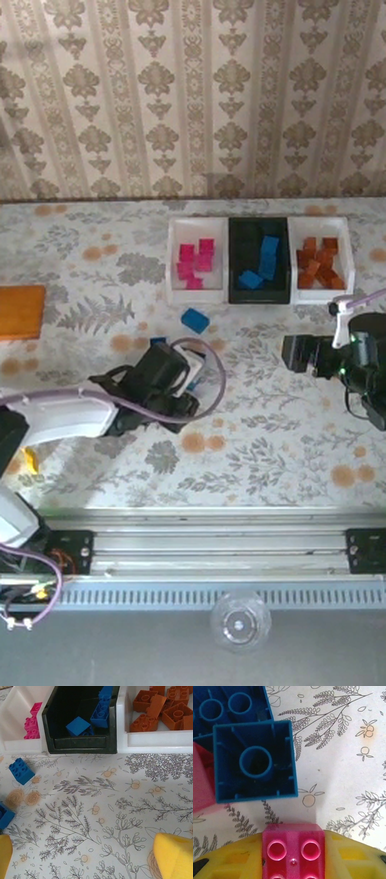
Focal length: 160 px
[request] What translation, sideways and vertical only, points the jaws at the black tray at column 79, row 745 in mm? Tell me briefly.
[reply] Adjust 1 millimeter left and 17 millimeters up.
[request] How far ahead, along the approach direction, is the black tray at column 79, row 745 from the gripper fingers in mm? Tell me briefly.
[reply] 191 millimeters from the fingertips.
